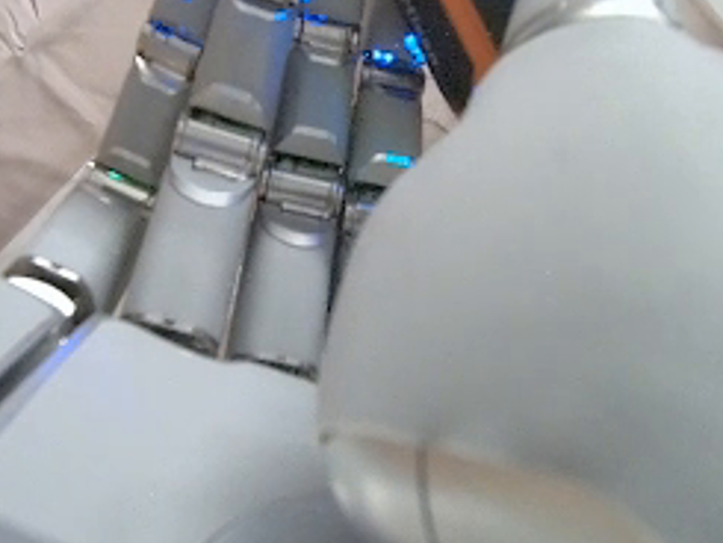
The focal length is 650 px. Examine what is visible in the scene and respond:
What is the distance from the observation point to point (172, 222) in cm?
10.4

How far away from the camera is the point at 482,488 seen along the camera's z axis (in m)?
0.06

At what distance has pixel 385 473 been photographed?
0.06 metres

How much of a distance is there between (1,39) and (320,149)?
0.44m

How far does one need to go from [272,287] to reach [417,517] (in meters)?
0.06

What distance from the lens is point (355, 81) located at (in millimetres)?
122

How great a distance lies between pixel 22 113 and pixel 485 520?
49.1cm

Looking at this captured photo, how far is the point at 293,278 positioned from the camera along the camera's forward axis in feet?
0.37

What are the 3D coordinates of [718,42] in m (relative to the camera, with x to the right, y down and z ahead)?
(0.320, -0.194, 0.607)

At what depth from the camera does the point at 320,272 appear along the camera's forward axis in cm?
11.4

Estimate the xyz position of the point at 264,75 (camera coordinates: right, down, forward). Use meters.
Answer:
(-0.018, -0.032, 0.113)

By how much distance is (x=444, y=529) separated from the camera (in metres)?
0.06

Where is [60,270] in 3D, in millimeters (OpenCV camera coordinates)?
(-47, 0, 99)

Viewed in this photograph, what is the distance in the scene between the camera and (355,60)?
0.400 feet

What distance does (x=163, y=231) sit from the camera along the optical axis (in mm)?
104
